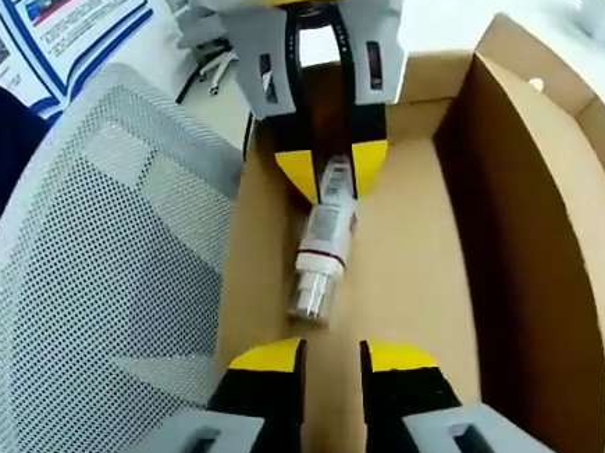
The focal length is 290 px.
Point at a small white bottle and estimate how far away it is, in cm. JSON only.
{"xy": [320, 238], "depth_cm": 18.3}
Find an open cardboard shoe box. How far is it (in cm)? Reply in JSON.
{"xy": [538, 260], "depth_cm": 12.4}
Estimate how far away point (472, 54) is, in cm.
17.2
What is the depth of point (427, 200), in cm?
21.5
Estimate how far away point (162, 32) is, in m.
1.56
